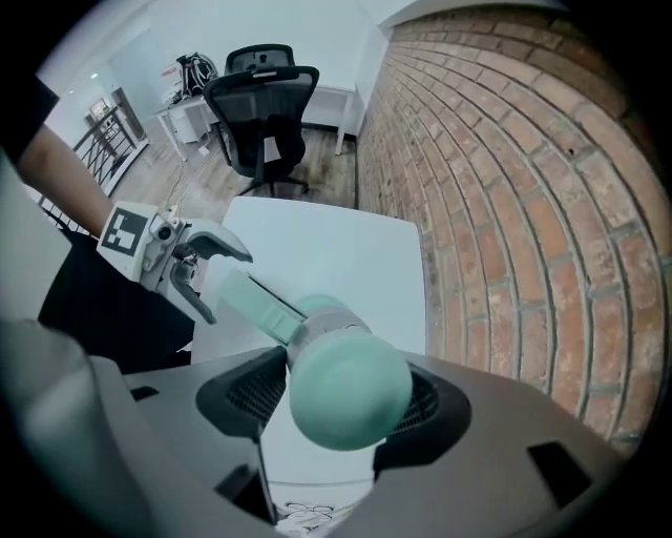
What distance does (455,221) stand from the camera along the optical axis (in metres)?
0.324

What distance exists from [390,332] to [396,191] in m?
0.594

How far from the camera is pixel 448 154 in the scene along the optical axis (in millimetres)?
326

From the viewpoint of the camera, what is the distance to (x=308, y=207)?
436 mm

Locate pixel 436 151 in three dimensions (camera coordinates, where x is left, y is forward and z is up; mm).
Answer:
(-331, 376, 382)

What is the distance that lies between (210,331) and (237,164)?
0.989 m

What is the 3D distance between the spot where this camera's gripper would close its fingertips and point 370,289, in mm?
309

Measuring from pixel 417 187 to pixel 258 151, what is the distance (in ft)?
2.824

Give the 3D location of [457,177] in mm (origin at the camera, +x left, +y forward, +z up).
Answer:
(-322, 307, 245)

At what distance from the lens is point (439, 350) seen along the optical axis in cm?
32.4

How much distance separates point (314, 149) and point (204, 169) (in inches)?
50.40

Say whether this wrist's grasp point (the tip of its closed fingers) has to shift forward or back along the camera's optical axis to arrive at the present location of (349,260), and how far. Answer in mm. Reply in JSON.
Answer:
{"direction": "forward", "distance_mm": 304}

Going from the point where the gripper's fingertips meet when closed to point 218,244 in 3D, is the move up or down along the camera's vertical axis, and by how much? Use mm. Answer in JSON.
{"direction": "up", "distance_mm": 95}

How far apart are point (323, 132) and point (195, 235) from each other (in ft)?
7.709

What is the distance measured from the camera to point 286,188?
1.339 meters

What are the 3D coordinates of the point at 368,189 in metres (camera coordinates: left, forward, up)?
(-0.265, 1.062, 0.604)

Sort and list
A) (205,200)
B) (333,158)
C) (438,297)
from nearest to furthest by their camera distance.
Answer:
(438,297), (205,200), (333,158)

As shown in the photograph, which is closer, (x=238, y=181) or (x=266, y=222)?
(x=266, y=222)

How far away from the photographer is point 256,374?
7.3 cm

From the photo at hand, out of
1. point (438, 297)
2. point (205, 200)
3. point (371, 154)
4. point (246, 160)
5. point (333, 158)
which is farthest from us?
point (333, 158)

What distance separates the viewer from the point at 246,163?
2.634 ft

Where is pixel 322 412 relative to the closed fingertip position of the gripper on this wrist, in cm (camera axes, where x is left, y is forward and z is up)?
(-0.4, -5.5, -0.3)

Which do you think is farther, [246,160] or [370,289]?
[246,160]

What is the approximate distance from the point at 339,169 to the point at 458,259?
1603mm

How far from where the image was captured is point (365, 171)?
114.3 centimetres

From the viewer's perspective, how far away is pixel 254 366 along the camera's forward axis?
0.075m

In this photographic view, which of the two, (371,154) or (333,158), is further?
(333,158)
